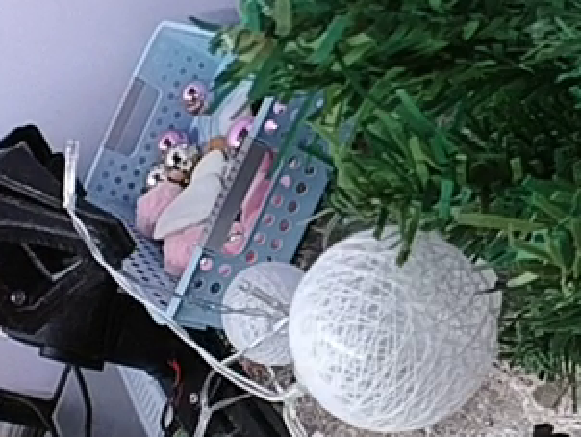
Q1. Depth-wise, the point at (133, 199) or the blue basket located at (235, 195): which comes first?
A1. The blue basket located at (235, 195)

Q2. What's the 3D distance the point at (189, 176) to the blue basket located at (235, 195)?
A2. 8.4 in

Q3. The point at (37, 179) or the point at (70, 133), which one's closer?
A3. The point at (37, 179)

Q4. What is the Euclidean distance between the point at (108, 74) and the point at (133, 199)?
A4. 5.4 in

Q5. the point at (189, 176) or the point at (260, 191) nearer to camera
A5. The point at (260, 191)

